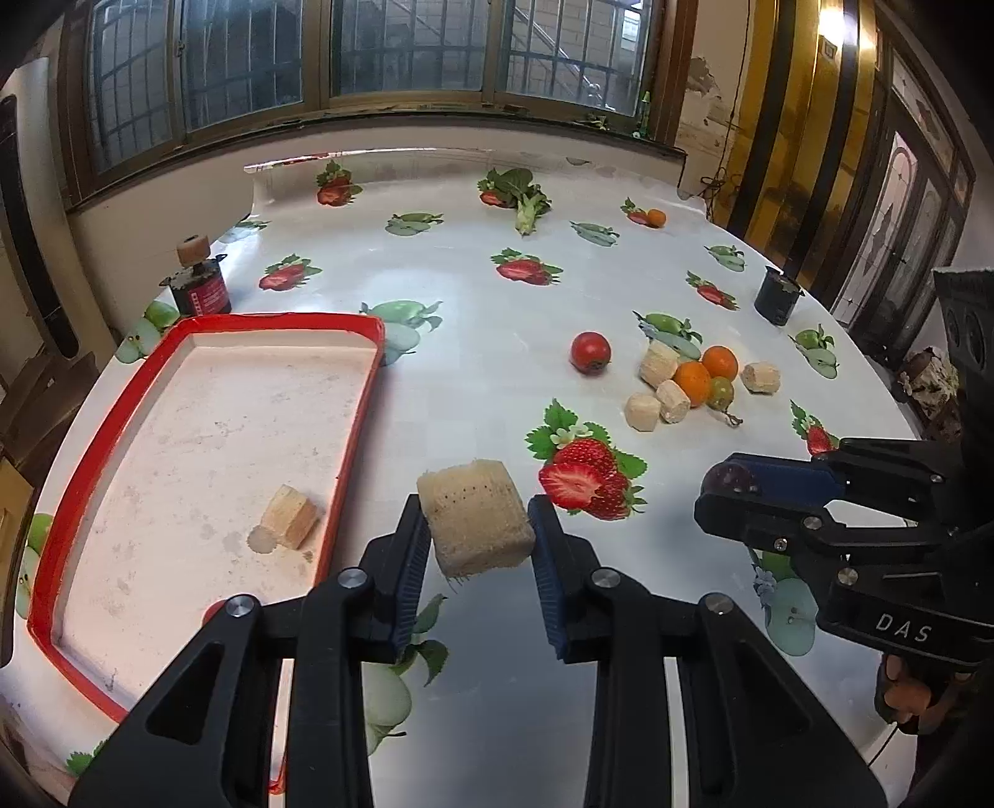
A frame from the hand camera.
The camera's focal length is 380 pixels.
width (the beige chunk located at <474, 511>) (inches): 1.1
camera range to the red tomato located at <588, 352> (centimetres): 27.4
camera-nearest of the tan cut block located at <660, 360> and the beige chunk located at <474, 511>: beige chunk
